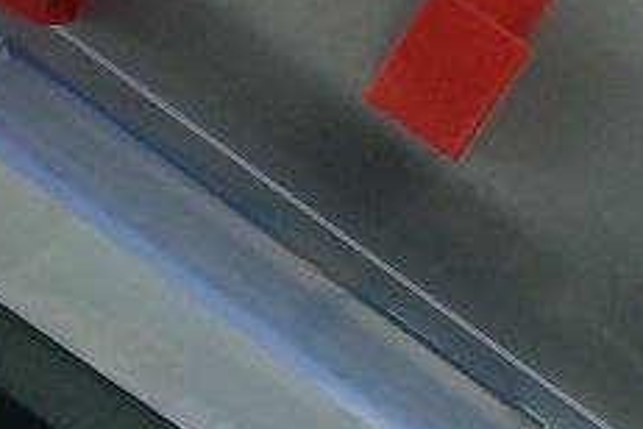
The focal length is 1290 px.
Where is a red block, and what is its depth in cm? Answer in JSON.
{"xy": [443, 79], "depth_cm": 34.4}
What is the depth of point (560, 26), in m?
0.378
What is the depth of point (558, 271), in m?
0.390
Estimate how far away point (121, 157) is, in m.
0.374
